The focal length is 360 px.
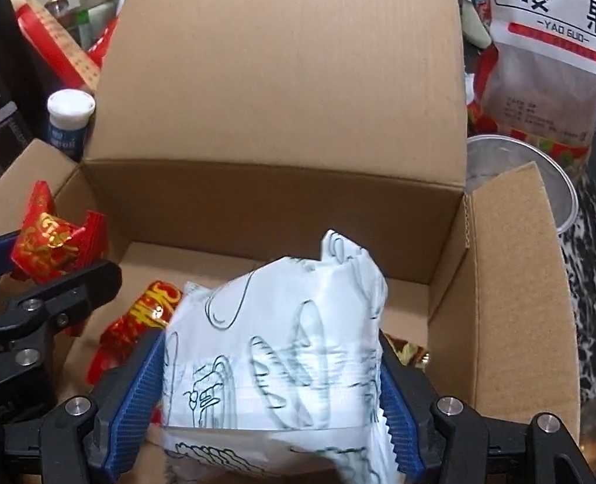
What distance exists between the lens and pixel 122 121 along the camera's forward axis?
0.196 m

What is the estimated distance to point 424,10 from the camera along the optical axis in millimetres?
157

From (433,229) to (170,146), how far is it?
0.151 m

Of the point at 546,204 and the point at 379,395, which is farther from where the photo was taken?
the point at 546,204

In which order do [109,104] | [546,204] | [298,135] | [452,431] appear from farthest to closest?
[109,104]
[298,135]
[546,204]
[452,431]

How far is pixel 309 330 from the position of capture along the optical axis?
7.6 centimetres

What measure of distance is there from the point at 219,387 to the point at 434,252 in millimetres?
158

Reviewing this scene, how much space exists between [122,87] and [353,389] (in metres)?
0.219

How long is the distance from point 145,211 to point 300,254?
0.362ft

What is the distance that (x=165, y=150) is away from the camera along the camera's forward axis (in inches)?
7.46

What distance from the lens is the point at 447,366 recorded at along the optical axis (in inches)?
5.68

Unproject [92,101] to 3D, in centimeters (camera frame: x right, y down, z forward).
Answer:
(-13.4, -9.4, 19.7)

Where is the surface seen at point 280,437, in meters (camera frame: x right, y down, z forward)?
(-0.003, 0.041, 0.068)

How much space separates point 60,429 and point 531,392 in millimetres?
119

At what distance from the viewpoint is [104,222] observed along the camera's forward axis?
132 mm

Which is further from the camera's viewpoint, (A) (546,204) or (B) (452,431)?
(A) (546,204)

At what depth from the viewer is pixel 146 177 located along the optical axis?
20.4 centimetres

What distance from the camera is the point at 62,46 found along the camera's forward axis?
7.48 inches

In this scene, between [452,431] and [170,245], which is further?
[170,245]

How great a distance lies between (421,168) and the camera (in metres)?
0.161

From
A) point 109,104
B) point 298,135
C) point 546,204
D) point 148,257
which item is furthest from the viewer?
point 148,257

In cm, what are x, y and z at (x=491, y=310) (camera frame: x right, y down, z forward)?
(6.9, 2.4, 11.3)

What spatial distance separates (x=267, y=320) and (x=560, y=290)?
84 mm
